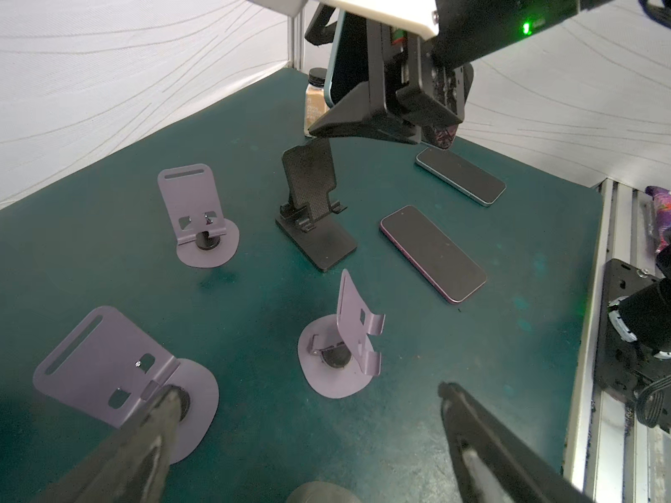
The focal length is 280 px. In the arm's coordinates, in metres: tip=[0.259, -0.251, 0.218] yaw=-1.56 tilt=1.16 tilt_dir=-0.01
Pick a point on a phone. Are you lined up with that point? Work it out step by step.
Phone: at (340, 57)
Going straight down, the gripper lands at: (297, 458)
Error right in the image: about 0.021 m
Error up in the image: about 0.179 m
Image right, in the arm's axes = (cos(yaw), sin(yaw)) = (cos(-1.56), sin(-1.56)) = (0.011, -1.000)
Image up, in the arm's axes = (-sin(yaw), cos(yaw)) = (1.000, 0.011)
Move = error right * image right + error up * image up = 0.021 * (0.011, -1.000) + 0.179 * (1.000, 0.011) = (0.179, -0.019) m
Target = tip + move = (0.259, -0.251) + (0.179, -0.019) = (0.438, -0.270) m
Length of the move = sqrt(0.179^2 + (-0.019)^2) = 0.180 m
Lined up (within 0.02 m)? 0.180 >= 0.02, so no
